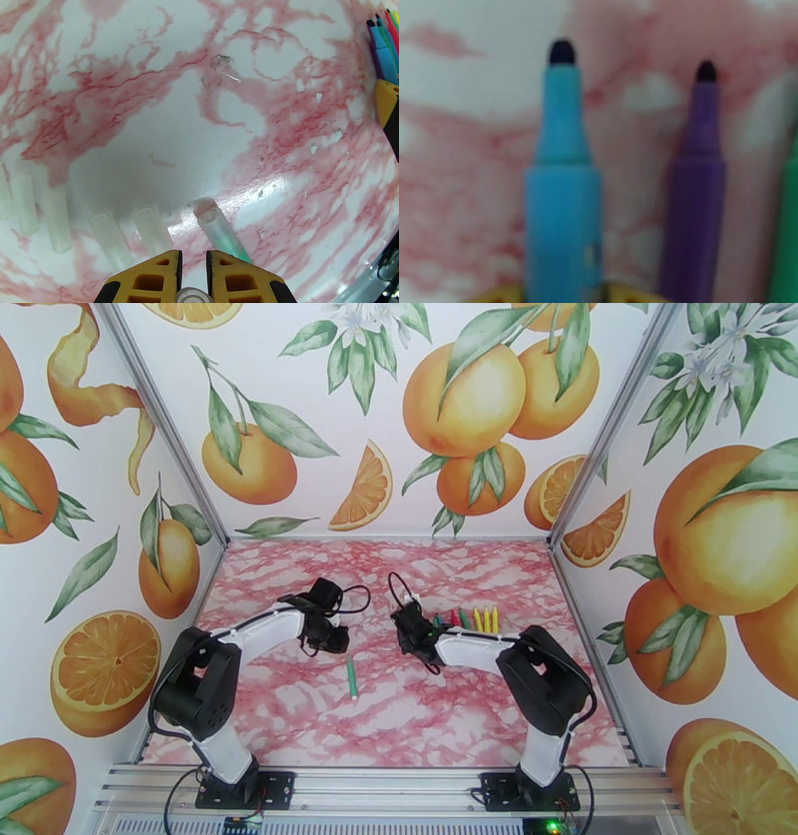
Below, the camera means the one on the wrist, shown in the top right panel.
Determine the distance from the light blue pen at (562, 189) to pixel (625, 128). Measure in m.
~0.044 m.
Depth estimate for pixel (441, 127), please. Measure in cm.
~11.1 cm.
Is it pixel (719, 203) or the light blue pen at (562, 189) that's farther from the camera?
Pixel (719, 203).
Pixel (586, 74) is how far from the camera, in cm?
~11.6 cm.
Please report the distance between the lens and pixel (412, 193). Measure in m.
~0.110 m.
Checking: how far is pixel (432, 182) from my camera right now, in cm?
~11.0 cm.
